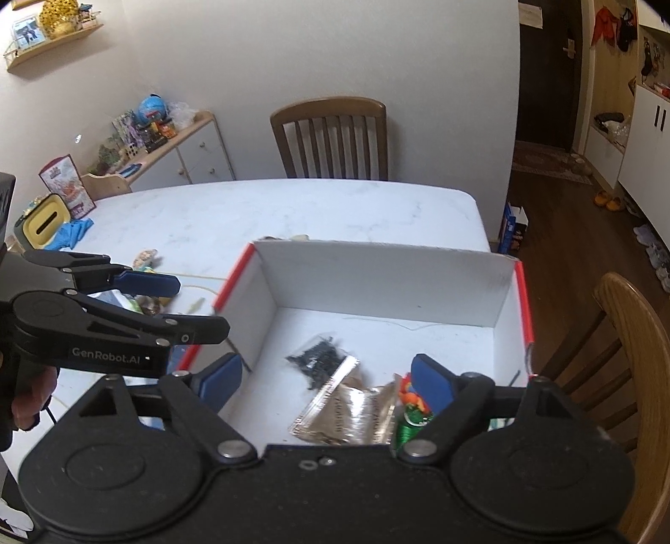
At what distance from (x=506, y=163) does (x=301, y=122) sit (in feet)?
2.827

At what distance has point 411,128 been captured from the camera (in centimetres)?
114.1

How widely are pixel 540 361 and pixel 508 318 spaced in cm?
101.7

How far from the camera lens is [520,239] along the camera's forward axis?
1373 mm

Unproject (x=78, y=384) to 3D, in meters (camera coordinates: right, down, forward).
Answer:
(-0.401, 0.171, 0.346)

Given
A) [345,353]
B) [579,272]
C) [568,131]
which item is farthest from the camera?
[568,131]

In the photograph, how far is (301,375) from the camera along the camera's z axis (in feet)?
1.084

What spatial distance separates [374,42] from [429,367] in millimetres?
1194

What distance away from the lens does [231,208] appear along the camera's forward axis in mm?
618

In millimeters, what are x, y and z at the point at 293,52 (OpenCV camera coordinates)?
(-154, -857, 999)

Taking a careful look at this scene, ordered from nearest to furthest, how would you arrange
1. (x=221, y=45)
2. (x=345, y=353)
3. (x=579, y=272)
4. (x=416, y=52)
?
1. (x=345, y=353)
2. (x=416, y=52)
3. (x=221, y=45)
4. (x=579, y=272)

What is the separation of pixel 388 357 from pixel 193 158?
3.950ft

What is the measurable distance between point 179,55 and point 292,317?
1376 mm

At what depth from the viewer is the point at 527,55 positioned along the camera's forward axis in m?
1.732

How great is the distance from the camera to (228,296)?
292 mm

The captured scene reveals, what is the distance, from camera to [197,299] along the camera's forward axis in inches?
17.42

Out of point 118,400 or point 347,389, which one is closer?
point 118,400

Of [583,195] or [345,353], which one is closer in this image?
[345,353]

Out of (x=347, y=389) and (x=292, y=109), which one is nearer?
(x=347, y=389)

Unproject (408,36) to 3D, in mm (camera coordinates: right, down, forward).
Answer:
(266, -850, 875)

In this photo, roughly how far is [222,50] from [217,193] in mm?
844

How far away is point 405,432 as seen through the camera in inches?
10.10

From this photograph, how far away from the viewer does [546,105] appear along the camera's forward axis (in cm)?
198.2
